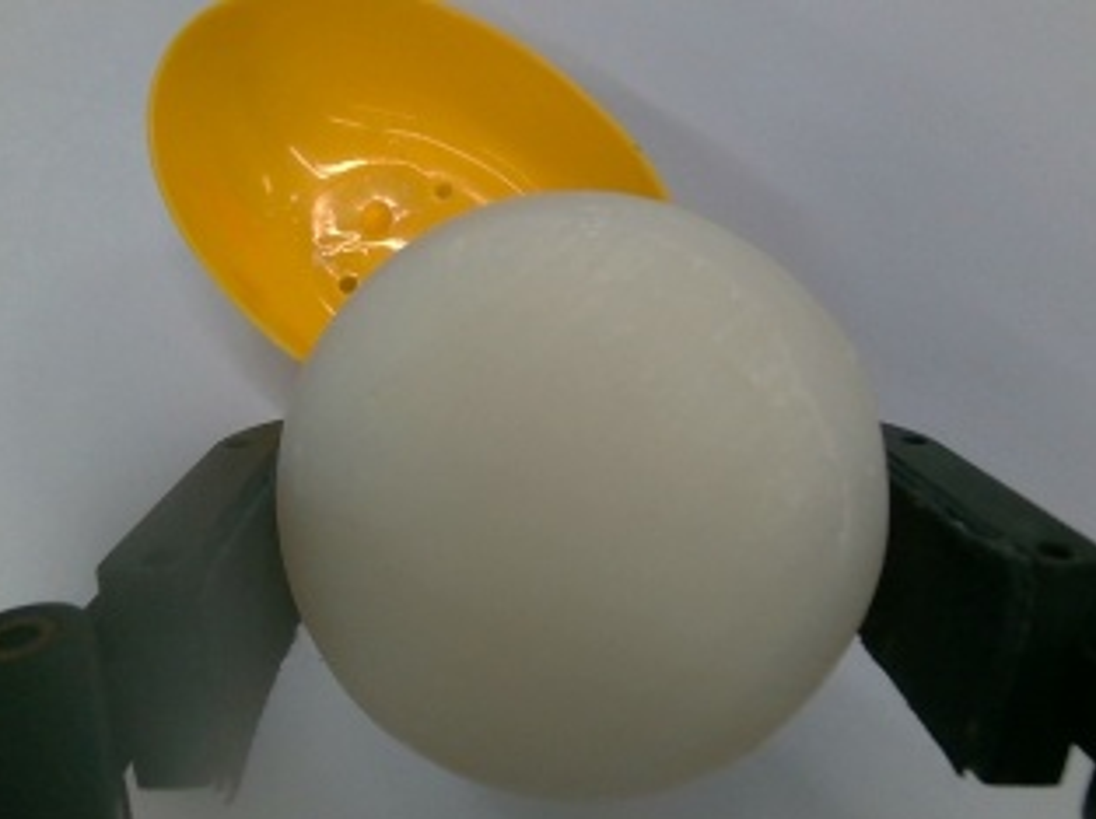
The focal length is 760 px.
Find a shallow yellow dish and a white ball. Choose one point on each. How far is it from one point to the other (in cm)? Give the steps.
Shallow yellow dish: pixel (358, 113), depth ≈ 18.6 cm
White ball: pixel (586, 481), depth ≈ 7.0 cm
Gap across the image ≈ 9.1 cm
Depth gap = 18.6 − 7.0 = 11.6 cm
Straight-line distance = √(gap across the image² + depth gap²) = √(9.1² + 11.6²) = 14.7 cm
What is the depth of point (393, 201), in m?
0.190
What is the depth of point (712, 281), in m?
0.071
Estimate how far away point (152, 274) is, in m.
0.214
